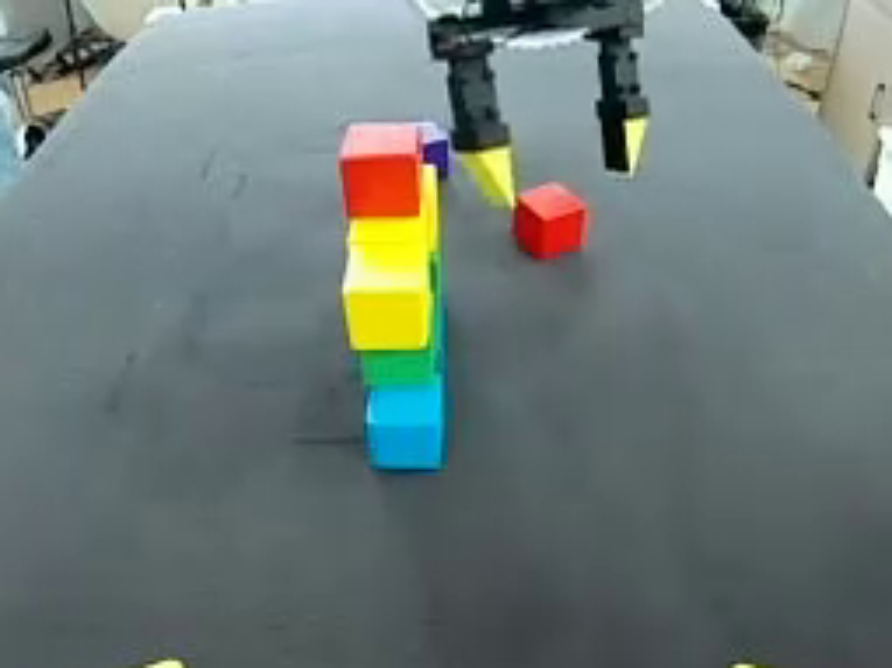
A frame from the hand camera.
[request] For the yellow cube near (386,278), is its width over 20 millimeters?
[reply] Yes.
